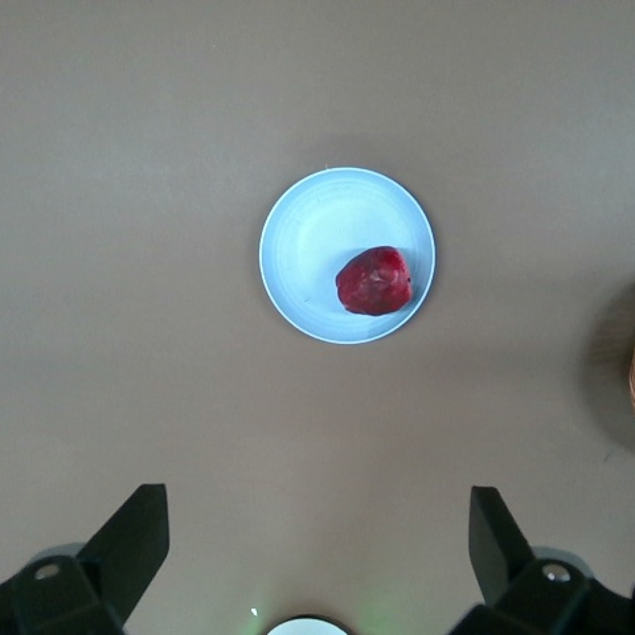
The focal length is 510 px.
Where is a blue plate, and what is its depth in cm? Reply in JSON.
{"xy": [341, 212], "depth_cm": 58.9}
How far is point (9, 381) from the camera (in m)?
0.651
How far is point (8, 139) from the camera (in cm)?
58.9
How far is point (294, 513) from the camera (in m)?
0.676
